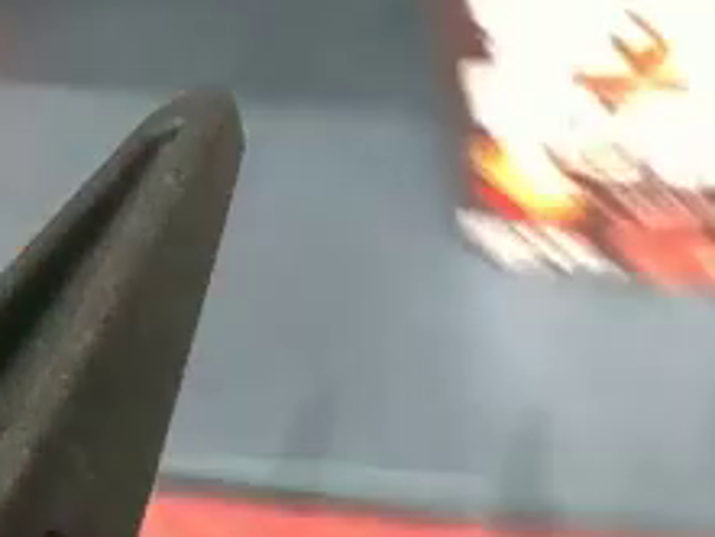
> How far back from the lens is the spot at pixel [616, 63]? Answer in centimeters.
25 cm
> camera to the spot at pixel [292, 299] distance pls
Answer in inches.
12 in
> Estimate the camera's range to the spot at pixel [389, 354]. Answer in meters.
0.30 m
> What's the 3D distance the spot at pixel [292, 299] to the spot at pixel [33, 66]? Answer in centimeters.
15 cm
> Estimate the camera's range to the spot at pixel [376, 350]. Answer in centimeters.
30 cm
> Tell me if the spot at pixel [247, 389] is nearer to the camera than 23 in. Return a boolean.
True
